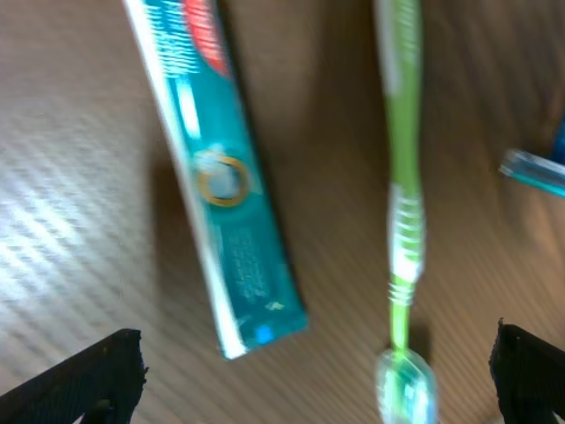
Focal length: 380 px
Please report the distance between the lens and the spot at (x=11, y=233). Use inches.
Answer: 4.9 in.
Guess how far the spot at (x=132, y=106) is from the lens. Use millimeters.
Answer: 122 mm.
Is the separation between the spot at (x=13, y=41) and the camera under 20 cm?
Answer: Yes.
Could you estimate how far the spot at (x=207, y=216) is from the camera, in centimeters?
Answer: 11.9 cm.
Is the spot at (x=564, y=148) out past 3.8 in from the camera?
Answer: Yes.
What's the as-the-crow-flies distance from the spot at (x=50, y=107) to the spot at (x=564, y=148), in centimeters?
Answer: 19.2 cm.
